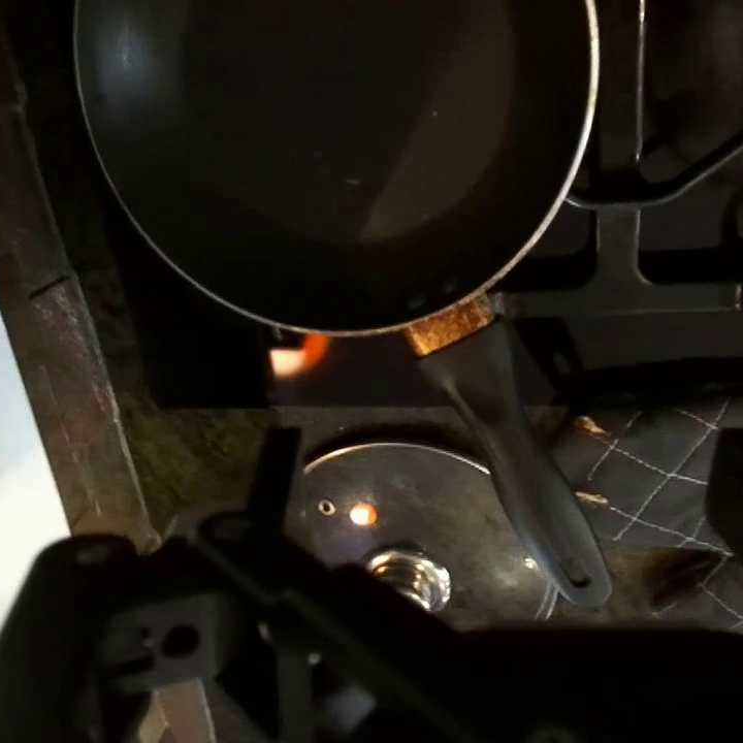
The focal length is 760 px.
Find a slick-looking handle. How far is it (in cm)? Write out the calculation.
Location: (523, 465)
Edges: (448, 311), (587, 608)
Span in pixels = sqrt((587 - 448)**2 + (608 - 311)**2) = 328 px
Physical span ~ 15.2 cm
Depth = focal length * physical span / span in pixels = 760 * 15.2 / 328 = 35.2 cm
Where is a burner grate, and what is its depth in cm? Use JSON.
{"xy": [684, 299], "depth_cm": 35.9}
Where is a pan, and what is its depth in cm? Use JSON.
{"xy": [345, 154], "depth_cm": 34.0}
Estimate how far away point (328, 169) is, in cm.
34.4
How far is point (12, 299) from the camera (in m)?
0.41
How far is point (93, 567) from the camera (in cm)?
10.3
